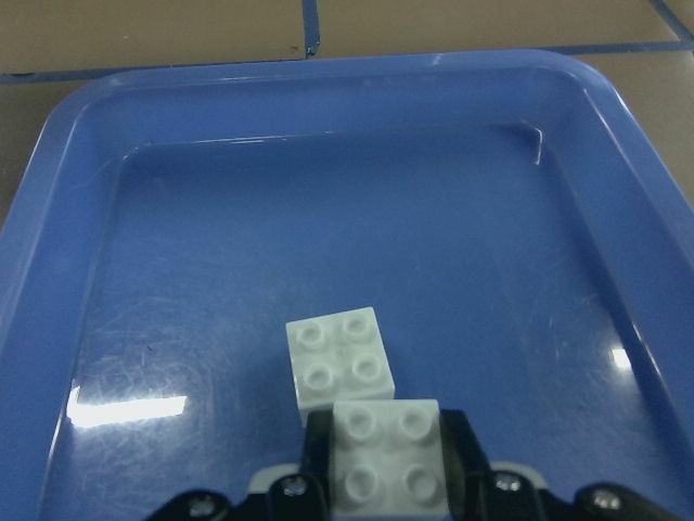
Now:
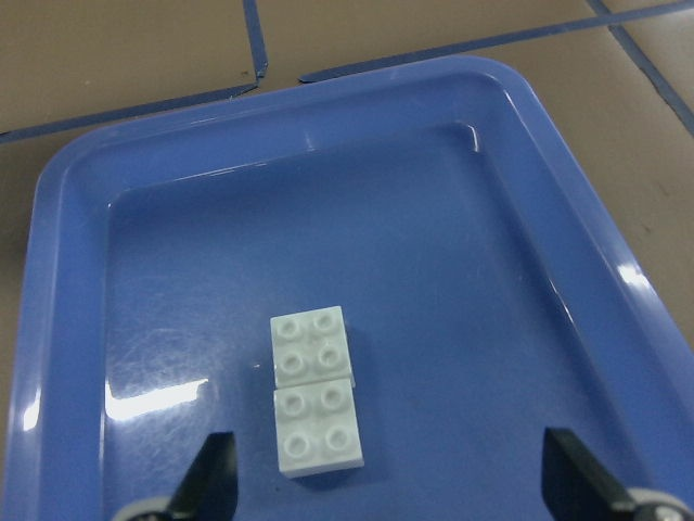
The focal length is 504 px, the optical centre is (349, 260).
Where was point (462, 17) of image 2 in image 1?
[533, 25]
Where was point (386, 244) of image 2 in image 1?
[431, 241]
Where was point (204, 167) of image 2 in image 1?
[234, 132]
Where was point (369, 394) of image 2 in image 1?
hidden
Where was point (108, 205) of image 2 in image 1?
[122, 158]
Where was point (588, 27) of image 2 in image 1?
[671, 51]
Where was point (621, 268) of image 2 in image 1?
out of view
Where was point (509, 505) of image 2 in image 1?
out of view
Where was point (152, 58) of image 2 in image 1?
[197, 22]
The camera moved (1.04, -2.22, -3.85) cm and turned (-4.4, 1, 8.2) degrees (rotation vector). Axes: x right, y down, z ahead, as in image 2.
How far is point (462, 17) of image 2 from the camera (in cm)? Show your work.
Same point in image 1: (533, 25)
Lens distortion: small
Without the rotation = (533, 25) rotated by (4.4, -1, -8.2) degrees = (491, -47)
Parallax in y = -47 − 17 = -64 px
Pixels from centre = -47 − 260 = -307 px
Depth = (focal length × move down − pixels from centre × move ahead) ÷ parallax = (504 × (-2.22) − (-307) × (-3.85)) ÷ (-64) = (-1118.88 − 1181.95) ÷ (-64) = -2300.83 ÷ (-64) = 36.0 cm
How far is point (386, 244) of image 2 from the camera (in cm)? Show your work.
Same point in image 1: (431, 241)
Lens distortion: small
Without the rotation = (431, 241) rotated by (4.4, -1, -8.2) degrees = (416, 191)
Parallax in y = 191 − 244 = -53 px
Pixels from centre = 191 − 260 = -69 px
Depth = (focal length × move down − pixels from centre × move ahead) ÷ parallax = (504 × (-2.22) − (-69) × (-3.85)) ÷ (-53) = (-1118.88 − 265.65) ÷ (-53) = -1384.53 ÷ (-53) = 26.1 cm
